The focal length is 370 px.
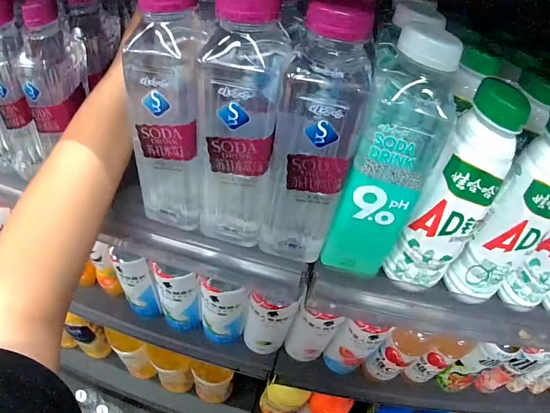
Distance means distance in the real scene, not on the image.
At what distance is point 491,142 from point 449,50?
0.225 feet

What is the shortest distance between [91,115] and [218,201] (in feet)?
0.429

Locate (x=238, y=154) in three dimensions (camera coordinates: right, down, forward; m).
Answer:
(-0.025, -0.036, 0.256)

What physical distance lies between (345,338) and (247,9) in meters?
0.433

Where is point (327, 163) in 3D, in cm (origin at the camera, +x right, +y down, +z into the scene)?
(3.6, -2.9, 24.8)

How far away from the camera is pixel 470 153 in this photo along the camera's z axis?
220 millimetres

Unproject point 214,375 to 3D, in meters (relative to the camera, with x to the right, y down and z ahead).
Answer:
(-0.111, 0.323, 0.655)

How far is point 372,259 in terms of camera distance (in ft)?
1.024

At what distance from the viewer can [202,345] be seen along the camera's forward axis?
1.860 ft

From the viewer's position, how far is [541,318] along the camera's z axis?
1.054 feet

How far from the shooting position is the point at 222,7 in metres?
0.196

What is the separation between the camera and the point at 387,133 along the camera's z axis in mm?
220

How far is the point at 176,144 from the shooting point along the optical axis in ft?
0.865

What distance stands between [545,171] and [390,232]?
13.3 centimetres

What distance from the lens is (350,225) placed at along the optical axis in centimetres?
28.6

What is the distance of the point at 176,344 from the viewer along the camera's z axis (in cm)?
57.5
